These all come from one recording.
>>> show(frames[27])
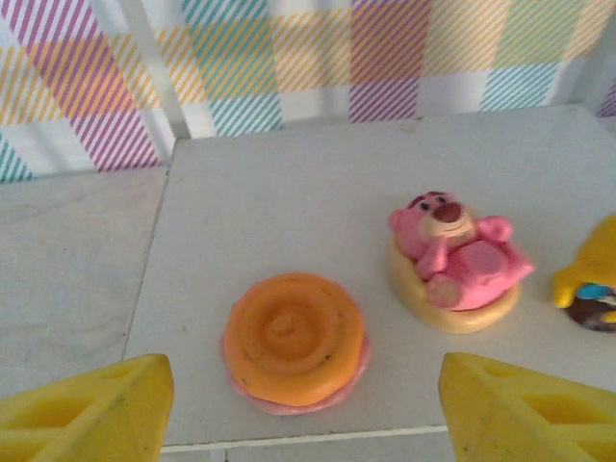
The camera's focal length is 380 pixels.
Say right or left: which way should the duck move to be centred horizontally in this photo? Left.
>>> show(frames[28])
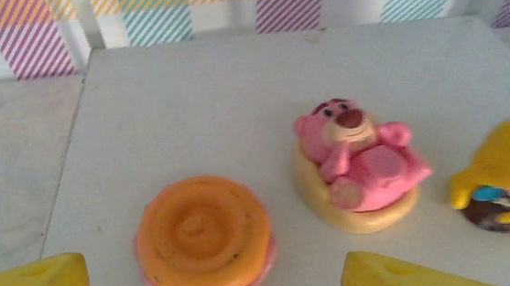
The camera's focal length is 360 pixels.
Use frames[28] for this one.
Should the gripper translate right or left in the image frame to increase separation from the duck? Left.
